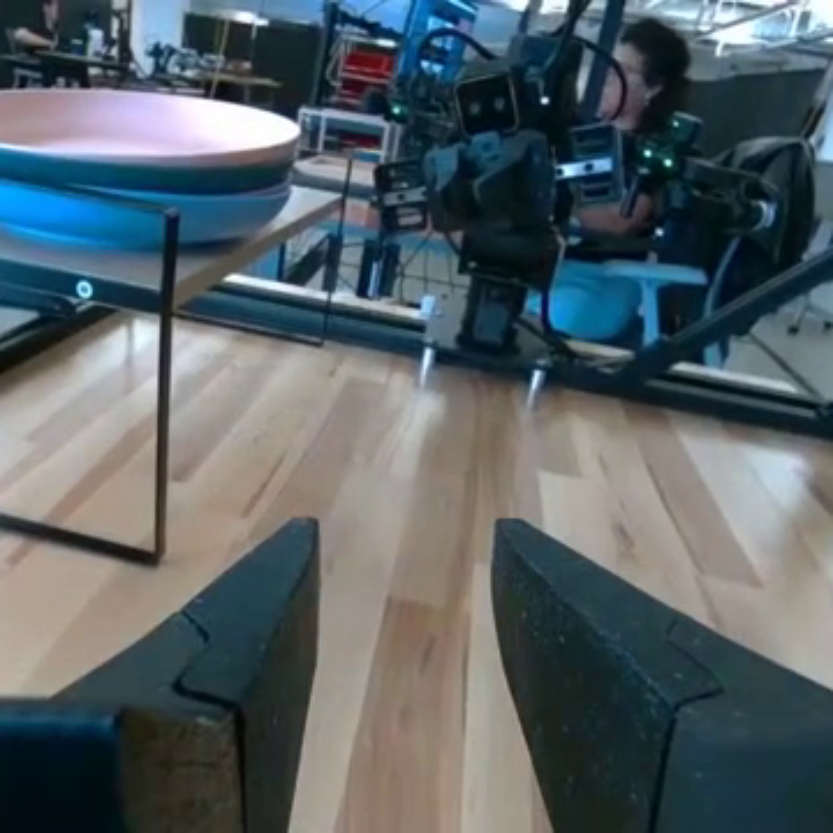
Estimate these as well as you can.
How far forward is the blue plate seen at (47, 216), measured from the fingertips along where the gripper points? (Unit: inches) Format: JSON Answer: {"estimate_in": 9.5}
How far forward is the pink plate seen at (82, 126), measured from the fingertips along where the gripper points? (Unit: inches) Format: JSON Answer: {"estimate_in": 15.0}
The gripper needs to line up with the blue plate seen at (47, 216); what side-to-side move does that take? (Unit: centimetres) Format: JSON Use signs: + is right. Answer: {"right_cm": -14.2}
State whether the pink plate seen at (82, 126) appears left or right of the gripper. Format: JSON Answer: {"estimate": "left"}
